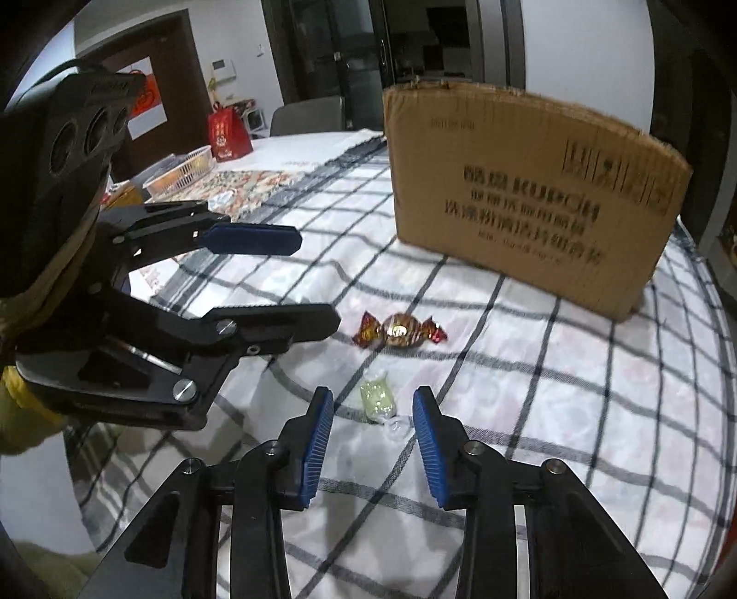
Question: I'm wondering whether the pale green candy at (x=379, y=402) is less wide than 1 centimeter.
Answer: nope

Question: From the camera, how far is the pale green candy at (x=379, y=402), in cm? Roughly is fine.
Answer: 16 centimeters

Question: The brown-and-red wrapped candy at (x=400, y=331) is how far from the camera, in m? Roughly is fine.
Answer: 0.19 meters

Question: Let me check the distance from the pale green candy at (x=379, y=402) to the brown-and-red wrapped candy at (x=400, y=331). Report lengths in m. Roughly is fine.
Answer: 0.05 meters

